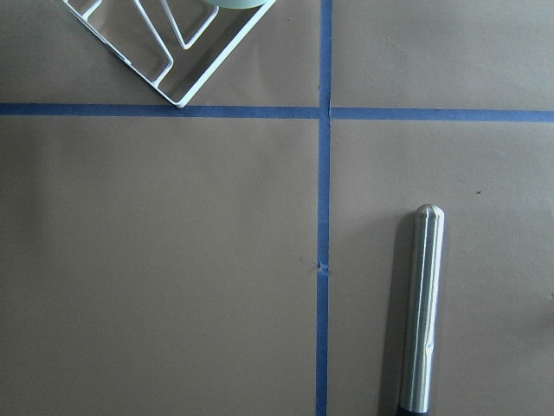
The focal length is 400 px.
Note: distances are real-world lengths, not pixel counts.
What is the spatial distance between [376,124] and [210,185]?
0.492ft

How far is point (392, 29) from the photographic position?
1.118 ft

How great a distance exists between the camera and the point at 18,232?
33.7 cm

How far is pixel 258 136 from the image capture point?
13.42 inches

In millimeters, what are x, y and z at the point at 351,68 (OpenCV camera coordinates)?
(62, -120, 341)

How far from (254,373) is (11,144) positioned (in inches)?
11.07

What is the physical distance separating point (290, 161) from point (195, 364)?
0.632 ft

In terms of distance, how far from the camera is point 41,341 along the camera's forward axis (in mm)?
342

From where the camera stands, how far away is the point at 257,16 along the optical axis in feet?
1.100

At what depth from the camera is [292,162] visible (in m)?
0.343

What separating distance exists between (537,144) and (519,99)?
0.139 feet

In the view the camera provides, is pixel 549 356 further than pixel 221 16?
Yes

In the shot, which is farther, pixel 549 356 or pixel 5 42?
pixel 549 356

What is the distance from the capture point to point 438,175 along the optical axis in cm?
34.8

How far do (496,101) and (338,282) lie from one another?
20.7 centimetres

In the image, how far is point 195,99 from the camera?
338 mm

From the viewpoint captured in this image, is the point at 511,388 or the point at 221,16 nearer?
the point at 221,16

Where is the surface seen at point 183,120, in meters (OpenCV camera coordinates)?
(-0.079, -0.075, 0.338)

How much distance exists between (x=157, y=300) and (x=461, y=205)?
275 millimetres

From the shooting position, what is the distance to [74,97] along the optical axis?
13.15 inches

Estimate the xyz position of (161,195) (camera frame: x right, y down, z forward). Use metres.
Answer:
(-0.098, -0.013, 0.340)
